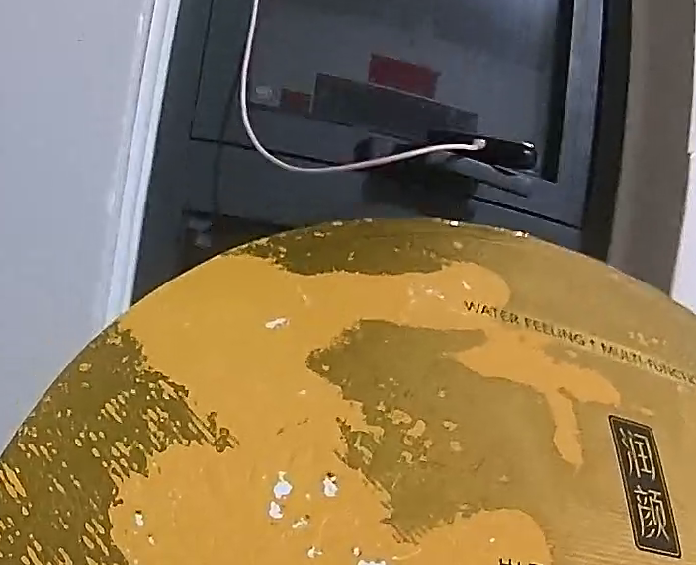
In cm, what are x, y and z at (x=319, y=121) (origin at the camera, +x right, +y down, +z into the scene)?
(-2.3, -16.4, 73.5)

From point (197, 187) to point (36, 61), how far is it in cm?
20.8

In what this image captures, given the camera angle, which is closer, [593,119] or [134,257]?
[134,257]

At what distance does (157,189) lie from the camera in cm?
70.7

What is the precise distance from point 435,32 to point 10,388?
556 millimetres

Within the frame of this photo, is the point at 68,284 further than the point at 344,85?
No

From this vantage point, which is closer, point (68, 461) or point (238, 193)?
point (68, 461)

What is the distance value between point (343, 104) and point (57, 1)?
297mm

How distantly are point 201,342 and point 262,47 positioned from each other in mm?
604

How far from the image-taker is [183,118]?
0.71m

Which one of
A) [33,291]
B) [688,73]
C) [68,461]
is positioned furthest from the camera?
[688,73]

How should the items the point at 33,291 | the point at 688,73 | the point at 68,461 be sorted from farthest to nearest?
the point at 688,73 > the point at 33,291 > the point at 68,461

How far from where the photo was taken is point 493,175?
2.459 feet

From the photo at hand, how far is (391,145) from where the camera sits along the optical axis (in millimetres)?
746

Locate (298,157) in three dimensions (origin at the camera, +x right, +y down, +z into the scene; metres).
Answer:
(-0.046, -0.126, 0.732)

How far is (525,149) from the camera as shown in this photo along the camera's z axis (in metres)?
0.71

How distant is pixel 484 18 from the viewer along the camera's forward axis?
0.77 metres

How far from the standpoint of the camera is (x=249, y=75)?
2.359 ft

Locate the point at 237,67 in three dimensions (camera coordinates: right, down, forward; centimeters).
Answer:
(-10.1, -21.9, 71.6)

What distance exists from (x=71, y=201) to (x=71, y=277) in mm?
65

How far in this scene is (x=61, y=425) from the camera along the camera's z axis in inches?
5.76

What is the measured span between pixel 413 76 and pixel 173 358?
640mm

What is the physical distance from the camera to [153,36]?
61.5 cm
